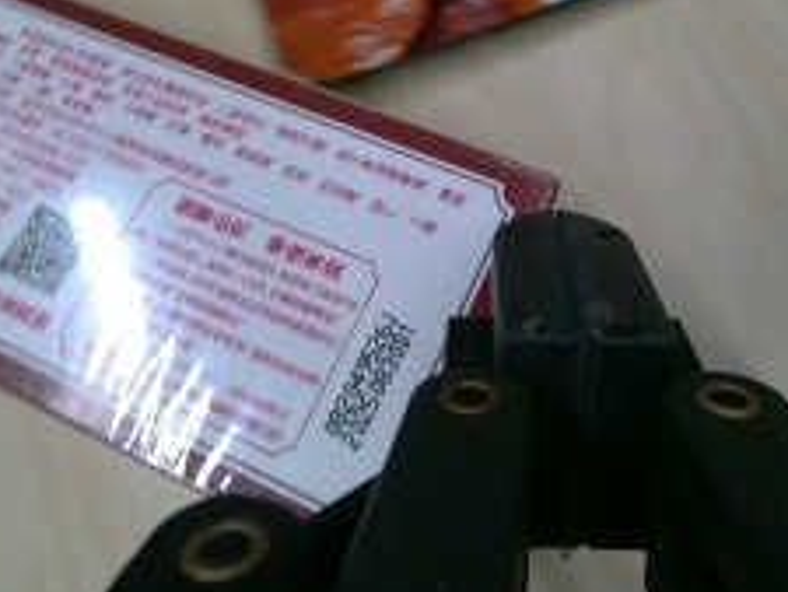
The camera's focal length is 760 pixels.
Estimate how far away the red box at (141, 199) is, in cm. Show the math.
Physical size ≈ 6.7 cm
Edges: (39, 405), (212, 57)
Size in pixels = sqrt((212 - 39)^2 + (405 - 57)^2) = 389 px
Distance from the camera = focal length * physical size / size in pixels = 760 * 6.7 / 389 = 13.1 cm
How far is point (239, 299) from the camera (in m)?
0.125
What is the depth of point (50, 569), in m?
0.117
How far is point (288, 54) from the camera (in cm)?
14.1
